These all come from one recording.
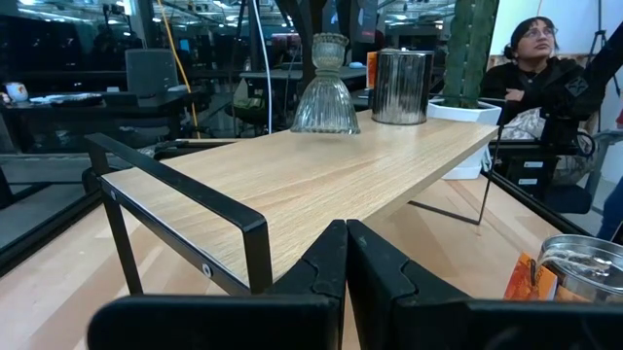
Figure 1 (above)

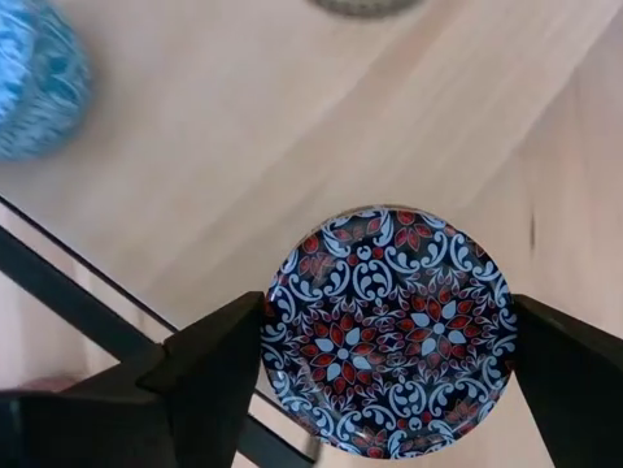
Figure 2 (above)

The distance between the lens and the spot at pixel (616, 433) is 6.4 cm.
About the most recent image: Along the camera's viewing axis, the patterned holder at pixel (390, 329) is 9.6 cm out.
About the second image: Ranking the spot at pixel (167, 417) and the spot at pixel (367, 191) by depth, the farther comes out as the spot at pixel (367, 191).
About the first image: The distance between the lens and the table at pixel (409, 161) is 27.3 cm.
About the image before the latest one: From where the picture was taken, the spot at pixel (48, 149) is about 228.4 cm away.
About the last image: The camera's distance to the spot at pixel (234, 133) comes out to 16.0 cm.
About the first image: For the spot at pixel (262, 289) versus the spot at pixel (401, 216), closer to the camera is the spot at pixel (262, 289).
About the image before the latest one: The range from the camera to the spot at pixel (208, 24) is 256.1 cm.
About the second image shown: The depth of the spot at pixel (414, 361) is 9.6 cm.
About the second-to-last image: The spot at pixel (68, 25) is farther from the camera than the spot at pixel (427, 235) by 197.8 cm.
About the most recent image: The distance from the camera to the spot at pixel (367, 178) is 15.7 cm.
